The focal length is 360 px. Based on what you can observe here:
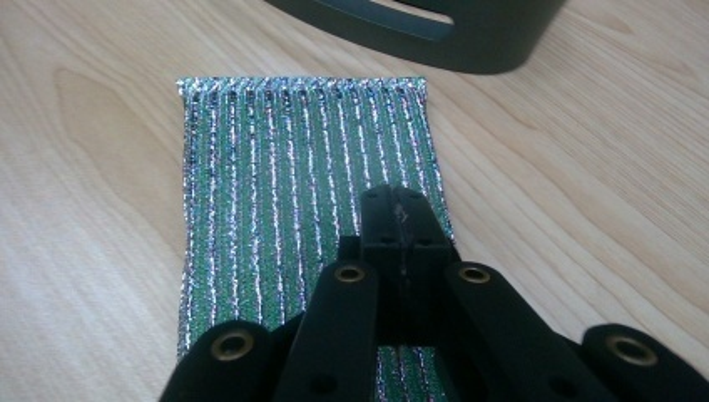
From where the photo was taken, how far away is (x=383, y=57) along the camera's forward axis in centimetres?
16.3

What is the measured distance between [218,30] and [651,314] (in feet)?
0.671

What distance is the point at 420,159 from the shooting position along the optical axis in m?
0.133

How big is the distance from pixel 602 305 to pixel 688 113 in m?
0.113

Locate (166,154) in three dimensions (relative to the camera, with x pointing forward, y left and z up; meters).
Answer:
(0.133, 0.069, 0.017)

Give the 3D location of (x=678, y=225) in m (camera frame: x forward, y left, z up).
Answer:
(0.146, -0.131, -0.010)

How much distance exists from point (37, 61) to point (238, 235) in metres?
0.110

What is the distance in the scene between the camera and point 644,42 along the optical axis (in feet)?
0.614

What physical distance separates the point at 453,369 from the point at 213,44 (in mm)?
154

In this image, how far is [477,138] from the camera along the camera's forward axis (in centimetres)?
15.1

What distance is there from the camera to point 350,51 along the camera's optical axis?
0.162 m

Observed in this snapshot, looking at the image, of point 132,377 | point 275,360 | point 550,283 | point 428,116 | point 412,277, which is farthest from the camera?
point 428,116

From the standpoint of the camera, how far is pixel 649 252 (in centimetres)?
14.0

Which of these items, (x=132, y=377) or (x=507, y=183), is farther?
(x=507, y=183)

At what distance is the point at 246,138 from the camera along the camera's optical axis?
125 millimetres

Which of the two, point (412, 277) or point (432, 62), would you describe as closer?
point (412, 277)

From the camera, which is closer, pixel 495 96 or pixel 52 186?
pixel 52 186

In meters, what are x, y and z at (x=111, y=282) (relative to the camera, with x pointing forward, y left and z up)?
(0.114, 0.076, -0.026)

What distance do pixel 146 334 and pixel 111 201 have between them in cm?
4.7

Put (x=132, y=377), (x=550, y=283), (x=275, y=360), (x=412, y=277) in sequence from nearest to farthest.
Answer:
(x=275, y=360), (x=412, y=277), (x=132, y=377), (x=550, y=283)

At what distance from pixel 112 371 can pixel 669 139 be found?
0.766 ft

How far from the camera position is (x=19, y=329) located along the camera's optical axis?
106mm

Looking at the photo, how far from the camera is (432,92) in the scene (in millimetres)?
158
